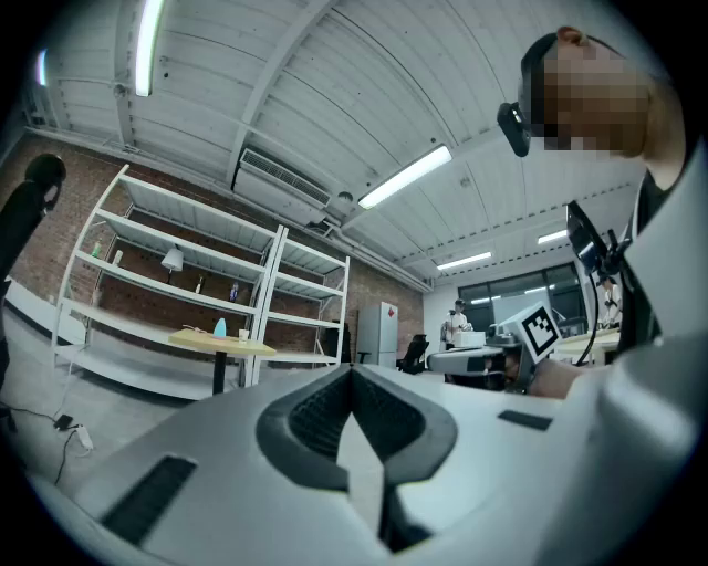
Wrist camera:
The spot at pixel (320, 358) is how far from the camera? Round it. about 1.8 meters
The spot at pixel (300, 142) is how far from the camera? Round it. about 1.6 meters
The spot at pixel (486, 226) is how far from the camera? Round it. about 2.6 meters
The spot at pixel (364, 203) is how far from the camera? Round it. about 2.0 meters
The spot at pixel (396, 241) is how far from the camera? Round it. about 3.4 meters
